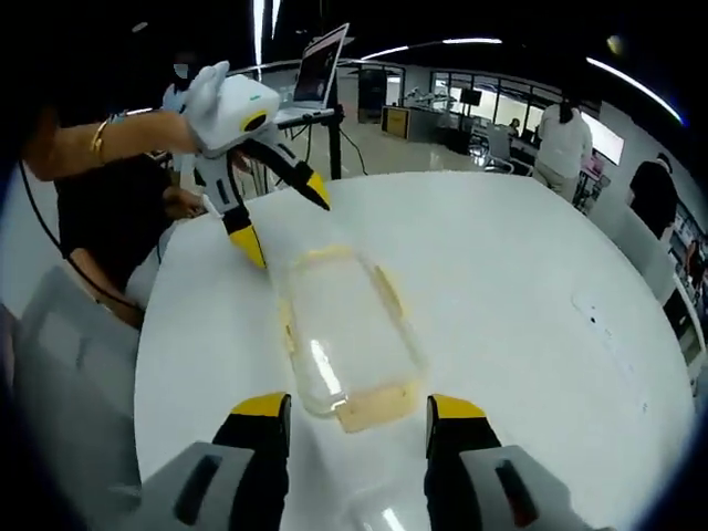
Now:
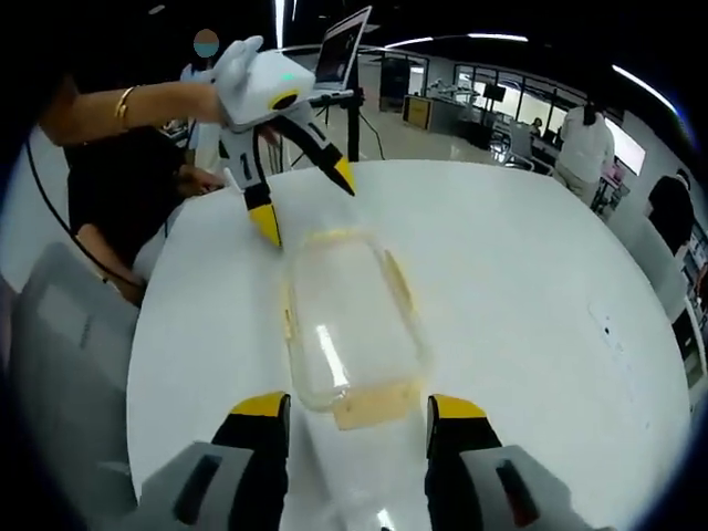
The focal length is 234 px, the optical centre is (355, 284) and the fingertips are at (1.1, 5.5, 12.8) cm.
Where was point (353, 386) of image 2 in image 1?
[355, 390]
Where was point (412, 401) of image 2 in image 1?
[411, 401]
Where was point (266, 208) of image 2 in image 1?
[246, 231]
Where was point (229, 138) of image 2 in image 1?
[204, 164]
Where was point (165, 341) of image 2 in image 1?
[167, 363]
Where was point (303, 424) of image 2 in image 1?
[308, 429]
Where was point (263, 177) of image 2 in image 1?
[241, 200]
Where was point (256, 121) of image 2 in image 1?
[228, 145]
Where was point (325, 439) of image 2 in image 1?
[330, 442]
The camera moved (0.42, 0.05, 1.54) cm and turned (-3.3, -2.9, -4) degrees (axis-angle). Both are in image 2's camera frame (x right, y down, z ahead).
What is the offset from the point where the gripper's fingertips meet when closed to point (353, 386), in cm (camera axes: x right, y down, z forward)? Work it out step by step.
Match in image 1: (355, 390)
Lens distortion: too large to triangulate
Depth ≈ 16.5 cm
Right of the camera ≈ -0.2 cm
Down from the camera ≈ 7.7 cm
Offset = (right, down, depth) - fingertips = (-0.2, 7.7, 16.5) - (1.1, 5.5, 12.8) = (-1.3, 2.2, 3.7) cm
Between the fingers? no
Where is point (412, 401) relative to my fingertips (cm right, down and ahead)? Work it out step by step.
Match in image 1: (411, 401)
Lens distortion: too large to triangulate
Depth ≈ 15.7 cm
Right of the camera ≈ 4.3 cm
Down from the camera ≈ 8.8 cm
Offset = (right, down, depth) - fingertips = (4.3, 8.8, 15.7) - (1.1, 5.5, 12.8) = (3.2, 3.3, 2.9) cm
Between the fingers? no
